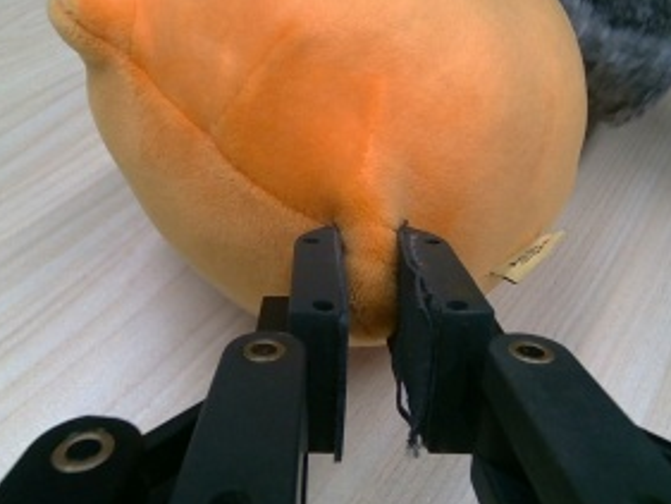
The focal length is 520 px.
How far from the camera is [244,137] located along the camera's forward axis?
11.5cm

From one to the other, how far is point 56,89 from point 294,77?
177mm

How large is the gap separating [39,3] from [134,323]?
223 millimetres

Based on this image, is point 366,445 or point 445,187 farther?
point 366,445

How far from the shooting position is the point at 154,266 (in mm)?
178

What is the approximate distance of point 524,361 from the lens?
0.227 feet

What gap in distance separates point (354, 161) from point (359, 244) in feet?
0.05

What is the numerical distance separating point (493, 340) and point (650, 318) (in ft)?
0.45

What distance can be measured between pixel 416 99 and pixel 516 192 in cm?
3.0

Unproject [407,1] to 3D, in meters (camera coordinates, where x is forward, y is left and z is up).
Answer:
(0.109, -0.015, 0.053)

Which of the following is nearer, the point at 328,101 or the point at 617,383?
the point at 328,101

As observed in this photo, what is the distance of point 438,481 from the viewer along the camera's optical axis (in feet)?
0.46

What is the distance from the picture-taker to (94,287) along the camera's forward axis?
0.17 meters

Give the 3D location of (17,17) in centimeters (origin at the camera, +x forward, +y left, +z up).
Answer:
(26.9, 17.1, 12.6)

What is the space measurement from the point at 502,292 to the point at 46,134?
0.640 feet

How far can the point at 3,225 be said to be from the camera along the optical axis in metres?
0.18

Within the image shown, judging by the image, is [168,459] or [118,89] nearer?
[168,459]

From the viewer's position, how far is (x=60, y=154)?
0.21 metres

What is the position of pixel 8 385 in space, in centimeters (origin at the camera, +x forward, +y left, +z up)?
(14.8, 9.6, -3.9)

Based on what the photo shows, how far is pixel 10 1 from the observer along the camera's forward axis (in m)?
0.28

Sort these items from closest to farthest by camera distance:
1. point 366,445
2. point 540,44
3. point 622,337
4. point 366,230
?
point 366,230 → point 540,44 → point 366,445 → point 622,337

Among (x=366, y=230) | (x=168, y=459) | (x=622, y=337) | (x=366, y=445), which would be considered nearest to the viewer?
(x=168, y=459)

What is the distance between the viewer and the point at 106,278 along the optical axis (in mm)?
174
